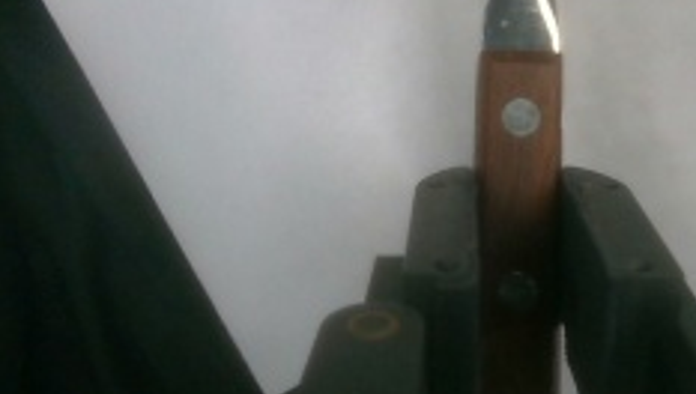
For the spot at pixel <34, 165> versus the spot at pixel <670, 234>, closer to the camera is the spot at pixel <670, 234>.
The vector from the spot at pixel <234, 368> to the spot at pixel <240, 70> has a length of 6.5 centimetres.
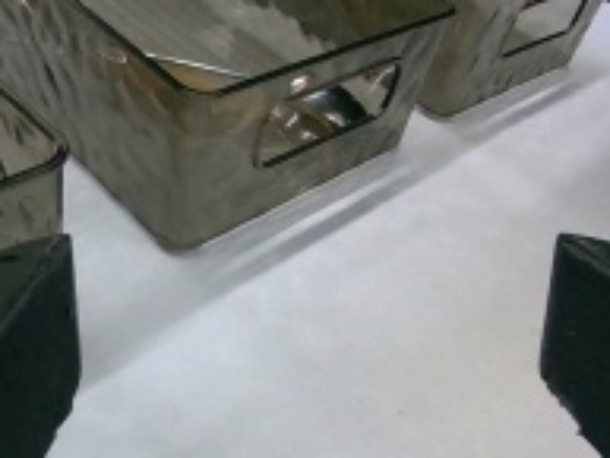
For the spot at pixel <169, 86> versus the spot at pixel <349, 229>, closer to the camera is the spot at pixel <169, 86>.
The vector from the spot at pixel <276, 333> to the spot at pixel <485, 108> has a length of 21.8 centimetres.
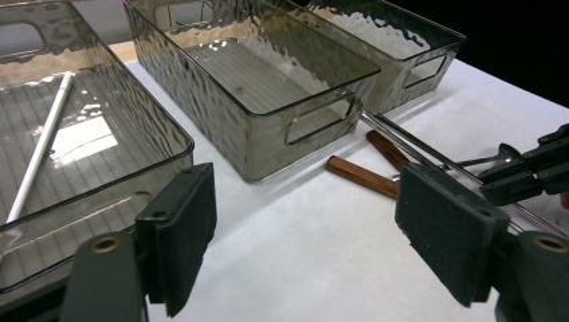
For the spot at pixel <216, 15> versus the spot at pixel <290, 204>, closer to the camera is the spot at pixel <290, 204>.
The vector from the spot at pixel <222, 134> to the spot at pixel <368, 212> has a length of 14.5 centimetres.
